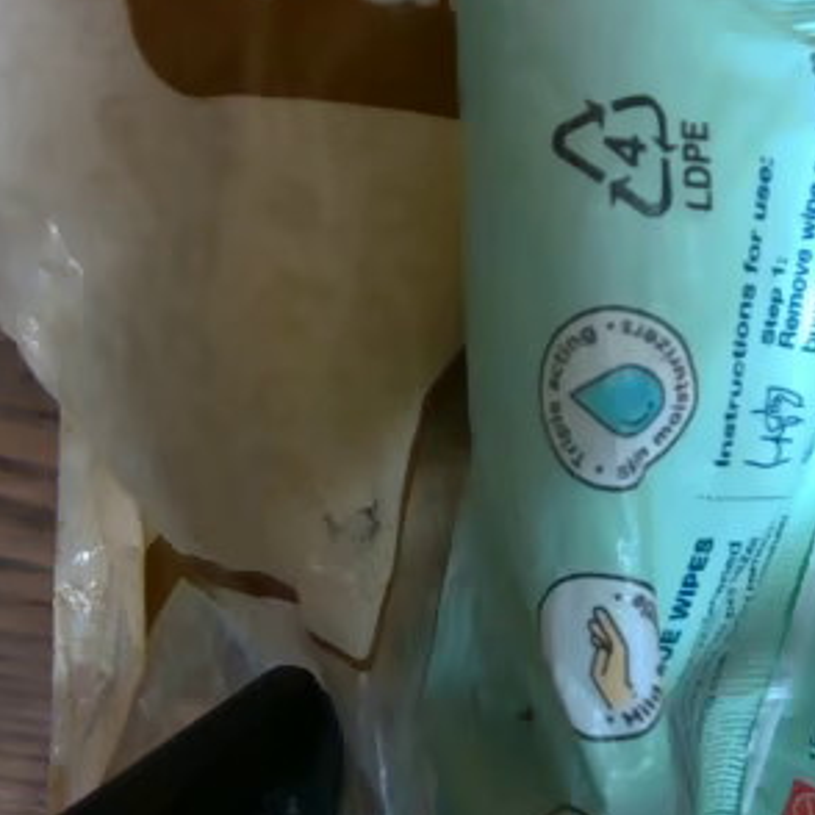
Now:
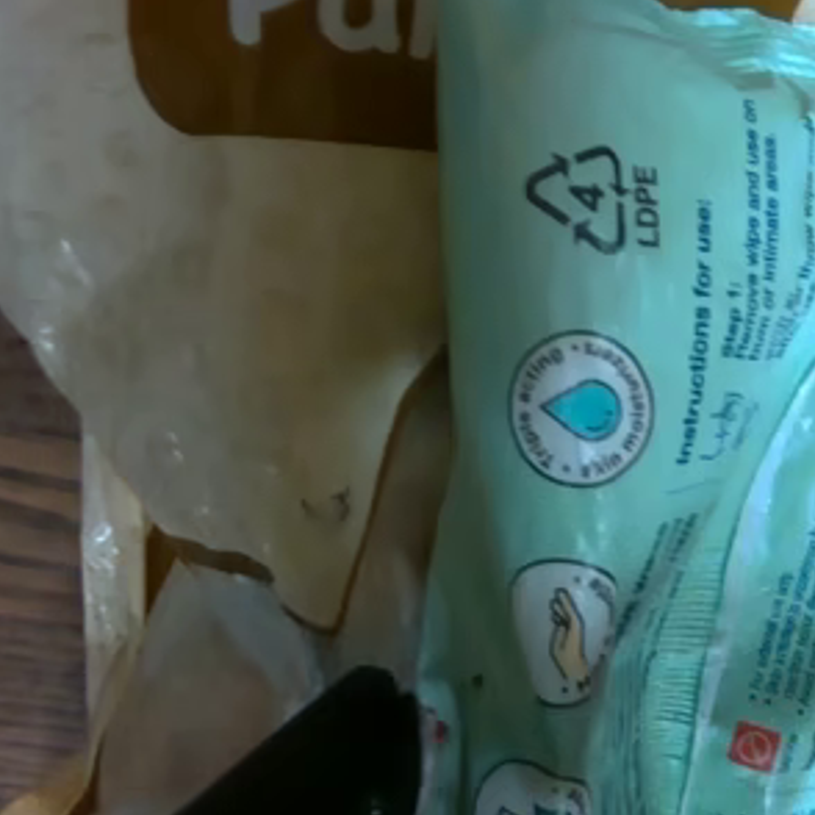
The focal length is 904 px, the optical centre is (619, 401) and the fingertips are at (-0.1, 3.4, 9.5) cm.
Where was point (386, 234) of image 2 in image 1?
[411, 209]
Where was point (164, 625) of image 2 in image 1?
[171, 652]
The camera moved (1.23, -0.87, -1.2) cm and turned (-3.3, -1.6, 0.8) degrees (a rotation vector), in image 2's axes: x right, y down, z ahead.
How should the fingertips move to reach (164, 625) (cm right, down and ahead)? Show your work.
In image 1: (171, 652)
Lens distortion: small
Without the rotation = (171, 652) rotated by (3.3, 1.6, -0.8) degrees = (211, 600)
Parallax in x = 211 − 164 = 47 px
Pixels from centre = 211 − 619 = -408 px
Depth = (focal length × move right − pixels from centre × move ahead) / parallax = (904 × 1.23 − (-408) × (-1.2)) / 47 = (1111.92 − 489.6) / 47 = 622.32 / 47 = 13.2 cm
Right of the camera = (x − centre x) × depth / focal length = (164 − 619) × 13.2 / 904 = -6.6 cm
Down from the camera = (y − centre y) × depth / focal length = (625 − 401) × 13.2 / 904 = 3.3 cm
From the fingertips = (right, down, depth) − fingertips = (-6.6, 3.3, 13.2) − (-0.1, 3.4, 9.5) = (-6.5, -0.1, 3.7) cm
Between the fingers? no
